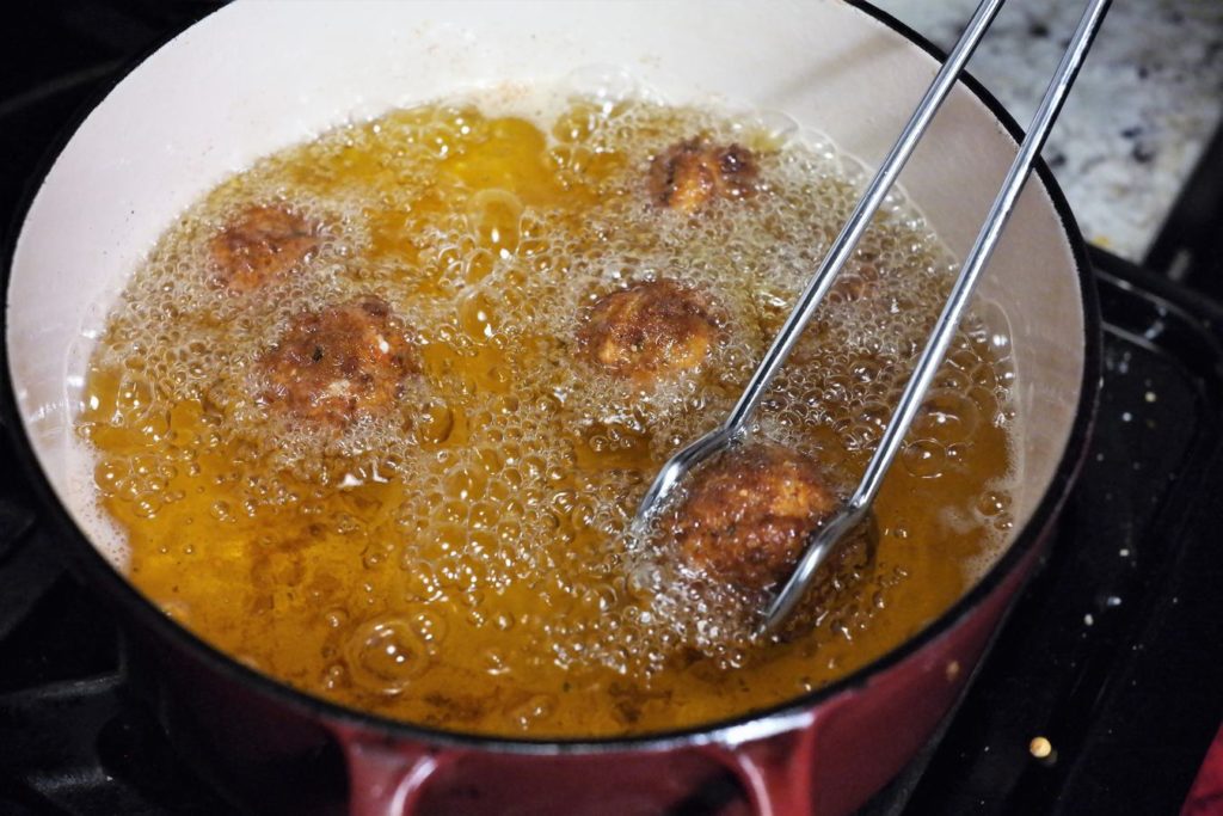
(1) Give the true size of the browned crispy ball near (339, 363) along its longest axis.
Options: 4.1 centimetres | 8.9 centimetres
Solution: 4.1 centimetres
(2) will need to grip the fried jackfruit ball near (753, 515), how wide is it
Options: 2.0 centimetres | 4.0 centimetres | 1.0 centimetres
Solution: 4.0 centimetres
